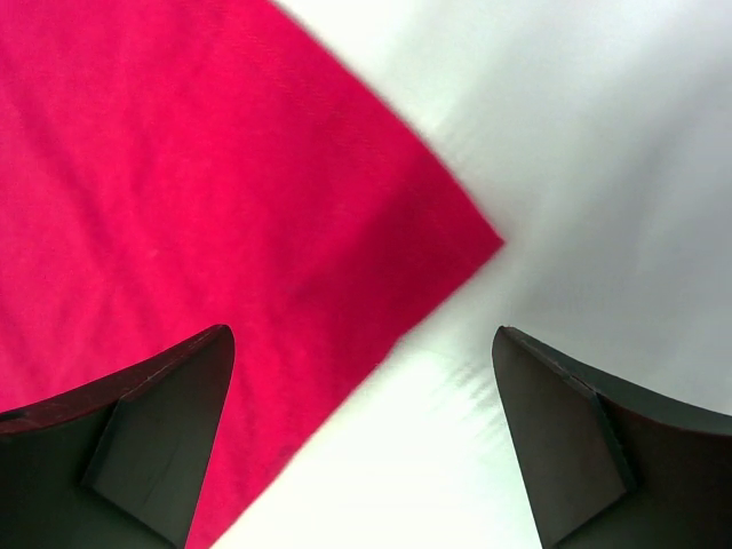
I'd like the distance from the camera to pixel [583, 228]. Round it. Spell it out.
Fourteen centimetres
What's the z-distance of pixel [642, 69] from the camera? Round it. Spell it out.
Thirteen centimetres
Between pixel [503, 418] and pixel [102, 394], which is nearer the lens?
Pixel [102, 394]
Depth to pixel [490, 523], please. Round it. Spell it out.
Eighteen centimetres
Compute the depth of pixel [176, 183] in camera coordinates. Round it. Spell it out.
Eighteen centimetres
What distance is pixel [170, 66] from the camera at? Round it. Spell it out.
Seventeen centimetres
